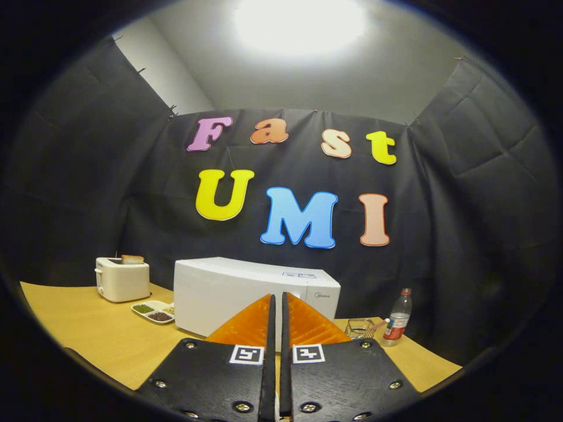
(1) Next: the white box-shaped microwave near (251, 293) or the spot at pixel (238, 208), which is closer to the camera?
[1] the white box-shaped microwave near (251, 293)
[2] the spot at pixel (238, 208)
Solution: [1]
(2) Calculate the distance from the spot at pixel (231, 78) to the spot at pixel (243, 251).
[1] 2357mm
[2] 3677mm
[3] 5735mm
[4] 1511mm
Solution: [1]
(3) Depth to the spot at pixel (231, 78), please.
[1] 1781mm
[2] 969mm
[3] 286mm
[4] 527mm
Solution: [1]
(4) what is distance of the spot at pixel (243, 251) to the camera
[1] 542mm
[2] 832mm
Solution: [2]
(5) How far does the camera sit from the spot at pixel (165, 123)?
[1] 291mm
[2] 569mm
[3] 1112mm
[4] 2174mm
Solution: [3]
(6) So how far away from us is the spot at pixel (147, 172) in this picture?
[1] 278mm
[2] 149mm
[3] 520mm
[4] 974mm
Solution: [4]
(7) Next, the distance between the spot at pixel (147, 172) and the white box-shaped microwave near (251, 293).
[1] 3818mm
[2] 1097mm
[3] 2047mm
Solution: [2]
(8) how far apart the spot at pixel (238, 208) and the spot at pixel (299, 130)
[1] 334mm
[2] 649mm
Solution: [2]
